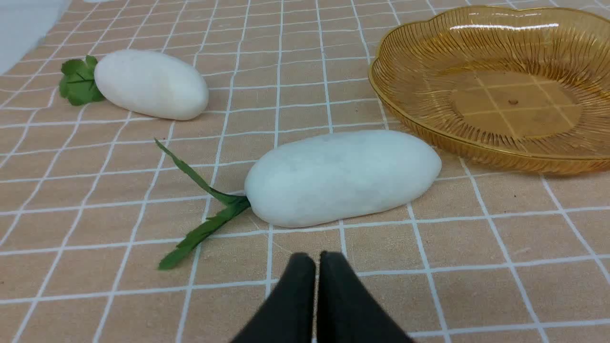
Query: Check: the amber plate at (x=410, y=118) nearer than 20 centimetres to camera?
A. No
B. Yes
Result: A. No
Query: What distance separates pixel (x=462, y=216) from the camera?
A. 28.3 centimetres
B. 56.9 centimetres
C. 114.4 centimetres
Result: A. 28.3 centimetres
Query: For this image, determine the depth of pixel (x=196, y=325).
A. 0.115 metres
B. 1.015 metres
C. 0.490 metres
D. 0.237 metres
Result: D. 0.237 metres
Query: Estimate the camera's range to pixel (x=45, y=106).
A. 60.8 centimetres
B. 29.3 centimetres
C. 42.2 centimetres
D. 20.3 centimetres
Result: C. 42.2 centimetres
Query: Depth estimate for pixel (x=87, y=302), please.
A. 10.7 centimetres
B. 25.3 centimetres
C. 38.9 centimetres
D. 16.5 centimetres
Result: B. 25.3 centimetres
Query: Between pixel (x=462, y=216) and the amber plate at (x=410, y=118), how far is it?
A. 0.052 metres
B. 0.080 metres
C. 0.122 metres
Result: B. 0.080 metres
